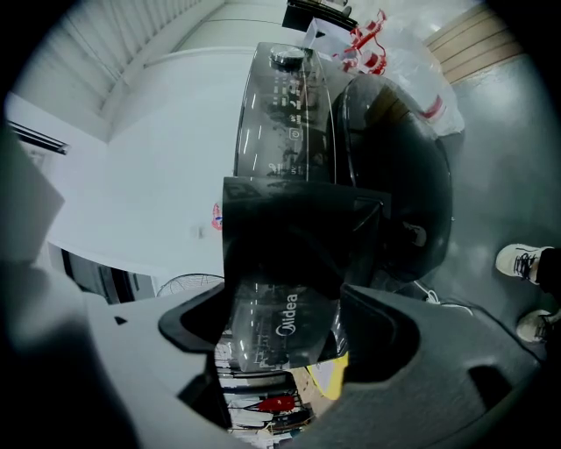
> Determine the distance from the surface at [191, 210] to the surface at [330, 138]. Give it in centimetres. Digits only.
98.6
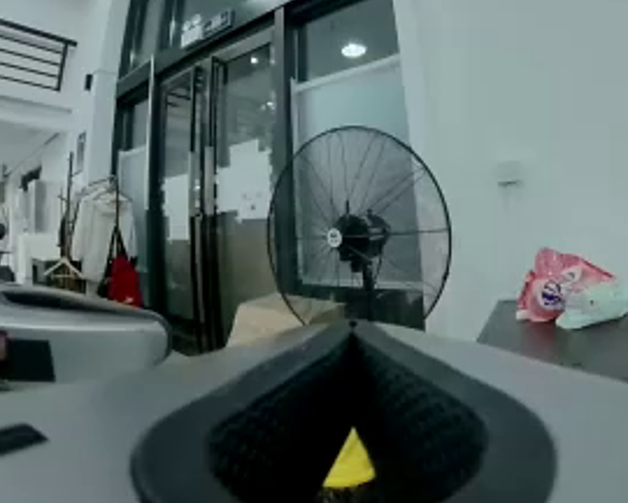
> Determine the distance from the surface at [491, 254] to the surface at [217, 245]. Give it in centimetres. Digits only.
201.5
